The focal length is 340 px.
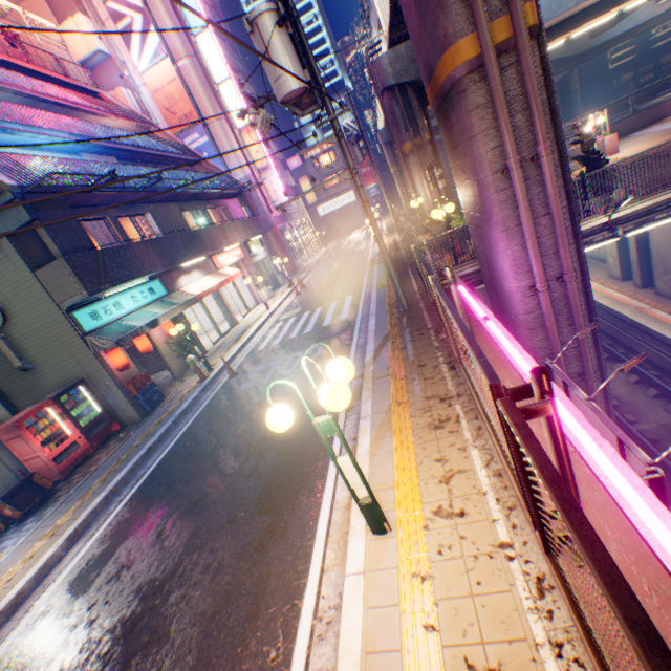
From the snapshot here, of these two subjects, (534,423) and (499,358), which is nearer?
(534,423)

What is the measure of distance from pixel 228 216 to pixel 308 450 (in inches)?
939

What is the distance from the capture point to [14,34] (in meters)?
19.0

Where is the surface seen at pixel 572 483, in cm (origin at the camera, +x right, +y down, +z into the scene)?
(133, 83, 187)

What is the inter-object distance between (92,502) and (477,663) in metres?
8.29

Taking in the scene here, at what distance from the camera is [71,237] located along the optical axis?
10.0 metres

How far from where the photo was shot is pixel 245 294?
2381cm

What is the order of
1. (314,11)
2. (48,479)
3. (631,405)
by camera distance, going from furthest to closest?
(314,11) → (631,405) → (48,479)

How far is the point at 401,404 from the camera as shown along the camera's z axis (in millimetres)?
5973

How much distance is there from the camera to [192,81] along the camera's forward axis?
25859mm

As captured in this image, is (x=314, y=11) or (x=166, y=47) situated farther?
(x=314, y=11)

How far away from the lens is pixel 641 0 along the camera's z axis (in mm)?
16641

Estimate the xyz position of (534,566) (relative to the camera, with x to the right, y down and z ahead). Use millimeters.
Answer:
(1746, 2032, 2949)

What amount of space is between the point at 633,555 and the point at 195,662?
14.3 ft

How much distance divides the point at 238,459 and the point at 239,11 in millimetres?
90784

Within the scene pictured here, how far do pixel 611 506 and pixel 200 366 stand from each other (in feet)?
45.8

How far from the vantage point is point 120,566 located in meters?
5.57

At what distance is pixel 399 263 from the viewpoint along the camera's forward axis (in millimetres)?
16312

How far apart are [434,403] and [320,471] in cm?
222

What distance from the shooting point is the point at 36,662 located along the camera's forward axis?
15.0ft

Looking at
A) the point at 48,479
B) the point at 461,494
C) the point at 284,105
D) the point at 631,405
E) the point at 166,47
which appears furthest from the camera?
the point at 166,47

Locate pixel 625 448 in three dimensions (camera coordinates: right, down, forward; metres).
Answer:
(3.58, 1.39, 4.15)
